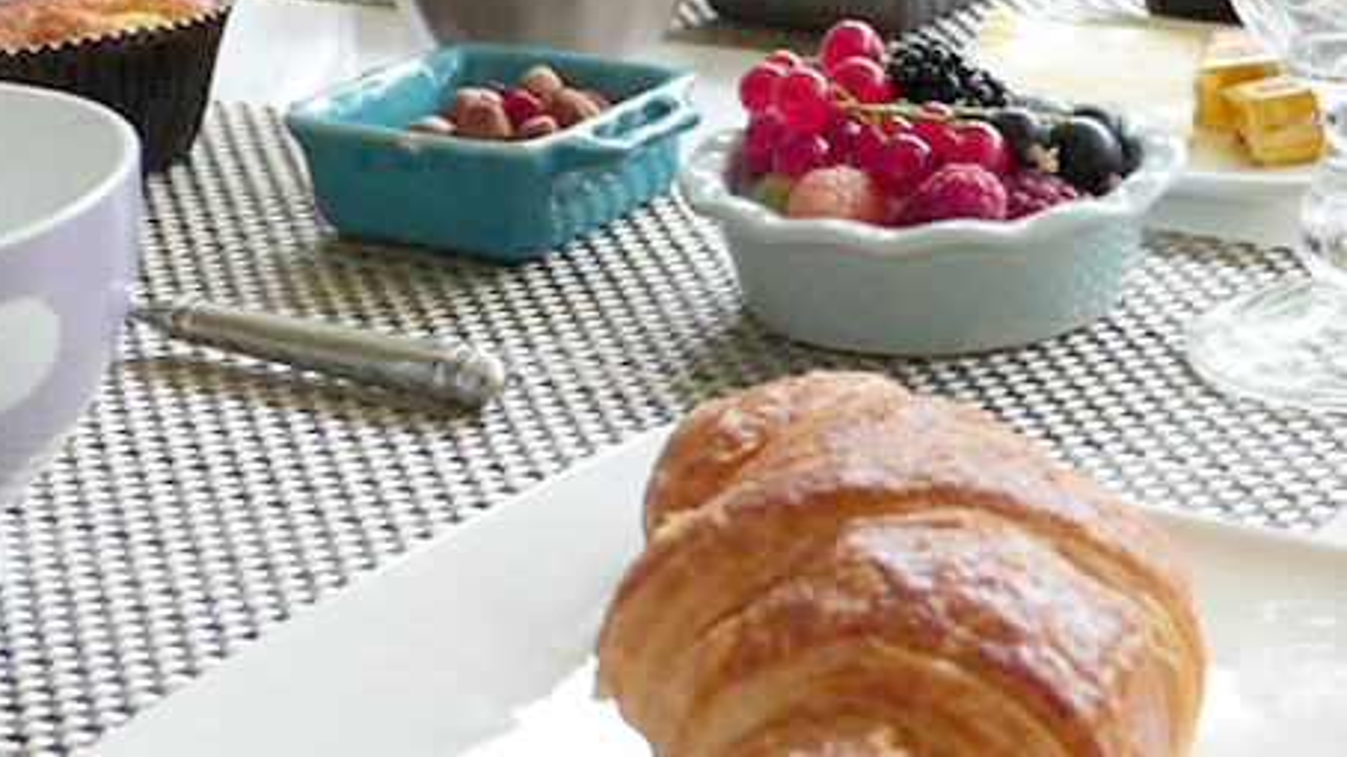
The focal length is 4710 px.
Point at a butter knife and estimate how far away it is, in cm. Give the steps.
Location: (336, 348)
Endpoints: (132, 310), (505, 384)
Span in the image = sqrt((505 - 132)^2 + (384 - 310)^2) = 380 px
Physical span ≈ 9.4 cm
Depth = focal length * physical span / span in the image = 4710 * 9.4 / 380 = 116.5 cm
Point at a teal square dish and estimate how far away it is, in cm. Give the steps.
Location: (491, 170)
Endpoints: (307, 164), (698, 120)
Span in the image = sqrt((698 - 307)^2 + (164 - 120)^2) = 393 px
Physical span ≈ 10.4 cm
Depth = focal length * physical span / span in the image = 4710 * 10.4 / 393 = 124.6 cm
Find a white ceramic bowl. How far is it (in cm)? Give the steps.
Location: (930, 262)
Endpoints: (740, 268), (1131, 262)
Span in the image = sqrt((1131 - 740)^2 + (268 - 262)^2) = 391 px
Physical span ≈ 9.7 cm
Depth = focal length * physical span / span in the image = 4710 * 9.7 / 391 = 116.8 cm
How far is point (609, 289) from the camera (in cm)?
122.6
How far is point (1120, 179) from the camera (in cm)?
120.0
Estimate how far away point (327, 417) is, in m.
1.15
